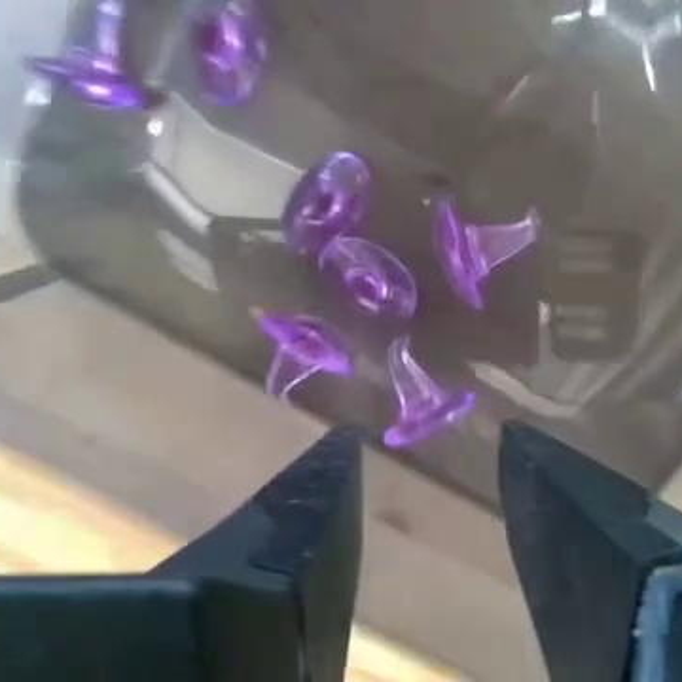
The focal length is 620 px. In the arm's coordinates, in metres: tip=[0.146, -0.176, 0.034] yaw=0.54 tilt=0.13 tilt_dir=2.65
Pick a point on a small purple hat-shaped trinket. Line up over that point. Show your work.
Small purple hat-shaped trinket: at (328, 197)
Spot straight below the gripper: (436, 371)
Error right in the image ≈ -0.026 m
Error up in the image ≈ 0.041 m
Image right, in the arm's axes = (cos(yaw), sin(yaw)) = (cos(0.54), sin(0.54)) = (0.858, 0.514)
Image up, in the arm's axes = (-sin(yaw), cos(yaw)) = (-0.514, 0.858)
Move = error right × image right + error up × image up = -0.026 × (0.858, 0.514) + 0.041 × (-0.514, 0.858) = (-0.043, 0.022) m
New position = tip + move = (0.146, -0.176) + (-0.043, 0.022) = (0.103, -0.154) m
Length of the move = √((-0.043)² + 0.022²) = 0.048 m
Lined up before moving (within 0.02 m)? 0.048 ≥ 0.02, so no
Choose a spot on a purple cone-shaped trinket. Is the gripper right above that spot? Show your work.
Purple cone-shaped trinket: at (434, 408)
Spot straight below the gripper: (436, 371)
Error right in the image ≈ 0.001 m
Error up in the image ≈ -0.011 m
Image right, in the arm's axes = (cos(yaw), sin(yaw)) = (cos(0.54), sin(0.54)) = (0.858, 0.514)
Image up, in the arm's axes = (-sin(yaw), cos(yaw)) = (-0.514, 0.858)
Move = error right × image right + error up × image up = 0.001 × (0.858, 0.514) + (-0.011) × (-0.514, 0.858) = (0.007, -0.009) m
New position = tip + move = (0.146, -0.176) + (0.007, -0.009) = (0.153, -0.185) m
Length of the move = √(0.007² + (-0.009)²) = 0.011 m
Lined up (within 0.02 m)? 0.011 < 0.02, so yes
